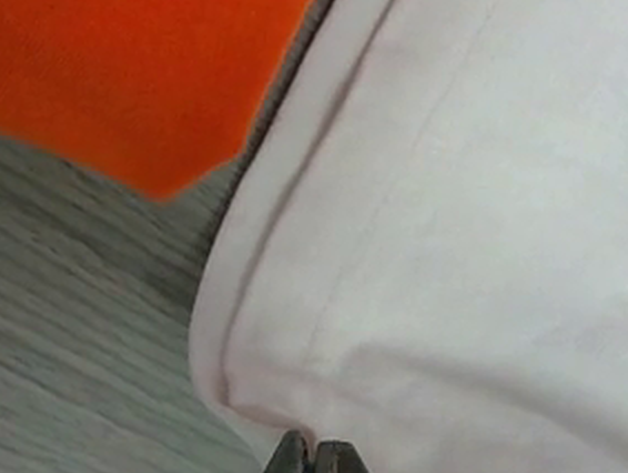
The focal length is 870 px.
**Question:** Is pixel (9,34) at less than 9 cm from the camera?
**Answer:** No

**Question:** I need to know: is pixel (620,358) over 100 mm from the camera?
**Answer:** Yes

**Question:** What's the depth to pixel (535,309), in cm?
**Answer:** Looks like 21.4 cm.

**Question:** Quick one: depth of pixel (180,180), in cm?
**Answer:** The camera is 14.8 cm from pixel (180,180).

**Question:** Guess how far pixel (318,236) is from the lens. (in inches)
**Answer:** Looks like 7.6 in.

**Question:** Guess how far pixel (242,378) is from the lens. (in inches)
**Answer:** Depth: 7.6 in.

